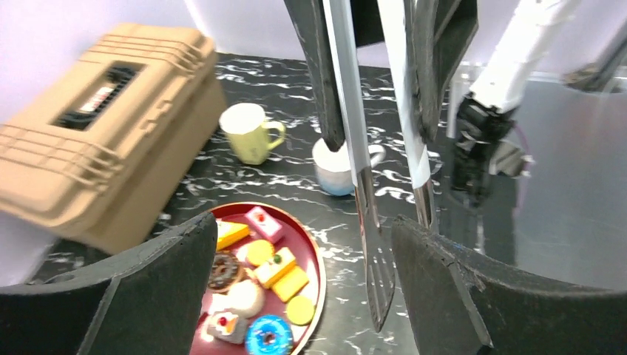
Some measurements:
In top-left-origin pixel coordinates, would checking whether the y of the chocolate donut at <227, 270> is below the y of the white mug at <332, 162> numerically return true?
no
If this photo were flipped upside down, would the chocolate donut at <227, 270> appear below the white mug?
no
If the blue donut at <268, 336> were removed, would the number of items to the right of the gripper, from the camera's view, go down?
no
